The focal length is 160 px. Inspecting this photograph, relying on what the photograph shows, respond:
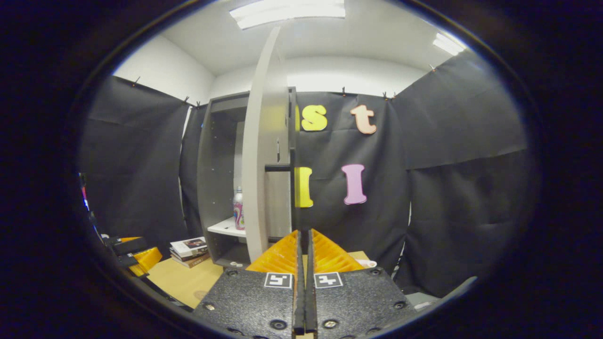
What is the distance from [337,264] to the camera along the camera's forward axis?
0.258 ft

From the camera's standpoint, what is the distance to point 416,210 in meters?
0.790

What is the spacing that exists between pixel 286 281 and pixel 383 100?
138.3 cm

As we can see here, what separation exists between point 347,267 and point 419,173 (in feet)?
3.377

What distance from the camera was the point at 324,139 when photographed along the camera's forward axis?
3.233 feet

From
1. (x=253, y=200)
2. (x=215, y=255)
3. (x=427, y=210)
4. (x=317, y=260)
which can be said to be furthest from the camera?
(x=427, y=210)

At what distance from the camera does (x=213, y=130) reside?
0.503 metres

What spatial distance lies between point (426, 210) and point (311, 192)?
0.795 metres

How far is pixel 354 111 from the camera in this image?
0.998m

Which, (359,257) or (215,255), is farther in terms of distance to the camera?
(359,257)

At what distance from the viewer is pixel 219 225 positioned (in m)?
0.516

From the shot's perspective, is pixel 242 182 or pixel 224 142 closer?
pixel 242 182

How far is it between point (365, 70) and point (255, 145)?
5.380 feet

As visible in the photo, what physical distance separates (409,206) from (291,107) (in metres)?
1.031

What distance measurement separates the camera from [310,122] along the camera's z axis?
99.3cm

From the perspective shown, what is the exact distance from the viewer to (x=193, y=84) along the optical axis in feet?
3.753

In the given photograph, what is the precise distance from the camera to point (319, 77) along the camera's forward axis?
3.652ft

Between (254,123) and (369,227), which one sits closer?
(254,123)

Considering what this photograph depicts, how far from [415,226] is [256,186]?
1127 mm

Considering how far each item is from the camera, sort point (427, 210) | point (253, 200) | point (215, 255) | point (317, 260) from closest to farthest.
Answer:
point (317, 260)
point (253, 200)
point (215, 255)
point (427, 210)

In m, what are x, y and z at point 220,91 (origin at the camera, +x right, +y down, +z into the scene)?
(-0.926, -1.053, 1.275)

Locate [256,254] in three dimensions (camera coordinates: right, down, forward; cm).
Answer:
(-4.5, 9.0, 12.2)

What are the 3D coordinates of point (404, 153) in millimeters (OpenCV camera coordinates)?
(742, -164, 904)
